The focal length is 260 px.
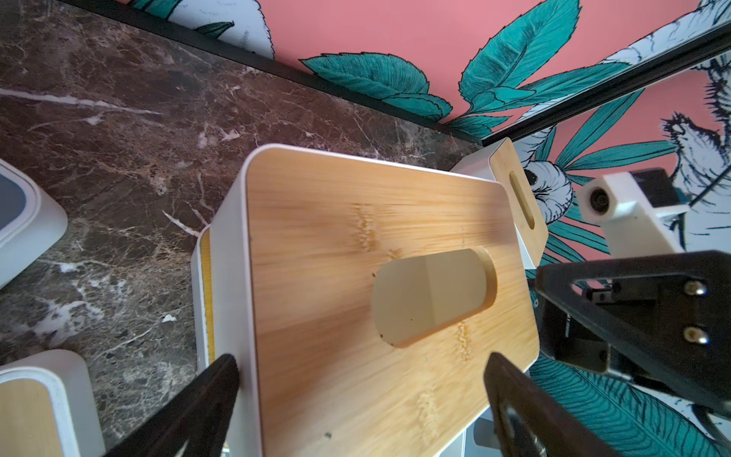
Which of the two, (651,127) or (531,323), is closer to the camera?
(531,323)

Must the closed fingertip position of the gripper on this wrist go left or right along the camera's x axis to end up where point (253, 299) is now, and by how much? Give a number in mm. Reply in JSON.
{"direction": "left", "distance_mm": 33}

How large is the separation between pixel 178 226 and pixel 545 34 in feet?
1.747

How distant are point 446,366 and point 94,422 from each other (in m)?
0.231

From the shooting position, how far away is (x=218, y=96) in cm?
27.4

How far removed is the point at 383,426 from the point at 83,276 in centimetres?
23.5

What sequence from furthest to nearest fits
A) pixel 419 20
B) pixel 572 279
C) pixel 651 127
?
pixel 651 127 > pixel 419 20 > pixel 572 279

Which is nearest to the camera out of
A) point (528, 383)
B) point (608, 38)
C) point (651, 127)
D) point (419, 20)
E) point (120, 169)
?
point (528, 383)

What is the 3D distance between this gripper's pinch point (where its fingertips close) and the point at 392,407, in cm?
2.6

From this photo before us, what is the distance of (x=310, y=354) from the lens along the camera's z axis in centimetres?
8.7

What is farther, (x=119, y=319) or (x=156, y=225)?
(x=156, y=225)

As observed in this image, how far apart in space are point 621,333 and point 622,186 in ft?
0.374

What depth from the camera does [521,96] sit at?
1.709 feet

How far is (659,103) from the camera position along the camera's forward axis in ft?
1.526

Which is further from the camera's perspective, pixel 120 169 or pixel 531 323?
pixel 120 169

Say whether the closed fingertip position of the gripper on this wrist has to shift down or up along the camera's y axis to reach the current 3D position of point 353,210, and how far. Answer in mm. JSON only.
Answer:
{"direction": "up", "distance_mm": 55}

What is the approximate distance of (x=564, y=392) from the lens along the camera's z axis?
0.569 meters

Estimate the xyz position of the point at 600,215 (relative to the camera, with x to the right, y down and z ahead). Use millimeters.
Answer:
(185, -4, 196)

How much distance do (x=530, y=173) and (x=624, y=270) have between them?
1.903 feet

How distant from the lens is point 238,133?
0.279m

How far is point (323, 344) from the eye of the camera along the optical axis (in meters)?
0.091

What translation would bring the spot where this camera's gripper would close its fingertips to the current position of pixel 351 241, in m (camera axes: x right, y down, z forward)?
(-0.003, -0.043, 0.012)

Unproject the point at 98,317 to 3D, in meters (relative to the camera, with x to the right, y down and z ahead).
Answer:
(-0.194, 0.067, 0.190)

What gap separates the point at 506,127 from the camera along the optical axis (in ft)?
2.069

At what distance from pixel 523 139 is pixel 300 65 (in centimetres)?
56.1

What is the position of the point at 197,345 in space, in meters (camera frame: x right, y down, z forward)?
(-0.135, 0.096, 0.213)

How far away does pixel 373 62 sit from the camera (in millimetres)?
384
